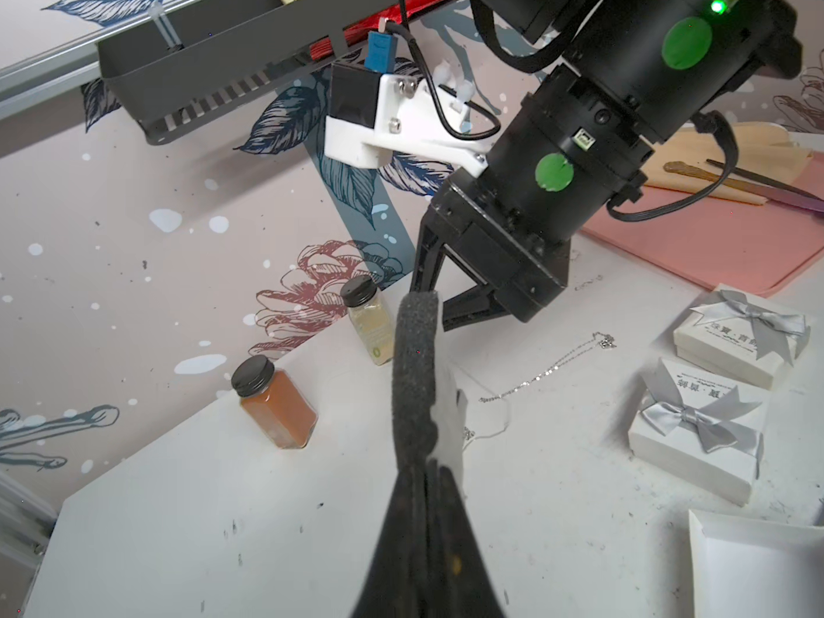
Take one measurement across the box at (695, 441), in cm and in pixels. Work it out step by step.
Physical size: about 7.8 cm
Opposite edges: (683, 479), (717, 375)
Size in pixels = sqrt((717 - 683)^2 + (479 - 375)^2) = 109 px
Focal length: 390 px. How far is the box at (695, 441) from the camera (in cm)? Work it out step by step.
Depth = focal length * physical size / size in pixels = 390 * 7.8 / 109 = 27.9 cm
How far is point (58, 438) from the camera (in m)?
0.52
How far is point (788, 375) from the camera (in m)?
0.33
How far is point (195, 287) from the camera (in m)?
0.55
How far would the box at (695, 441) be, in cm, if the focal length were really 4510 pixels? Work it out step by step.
Depth = focal length * physical size / size in pixels = 4510 * 7.8 / 109 = 322.7 cm
